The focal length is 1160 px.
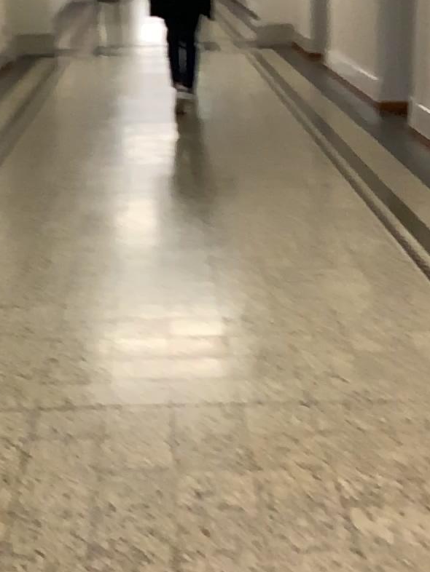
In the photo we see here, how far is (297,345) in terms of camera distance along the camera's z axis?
3.99 metres

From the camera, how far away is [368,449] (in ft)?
10.5

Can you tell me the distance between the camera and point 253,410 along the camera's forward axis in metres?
3.45

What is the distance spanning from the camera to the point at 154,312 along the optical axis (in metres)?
4.32

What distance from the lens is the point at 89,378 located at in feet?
12.1
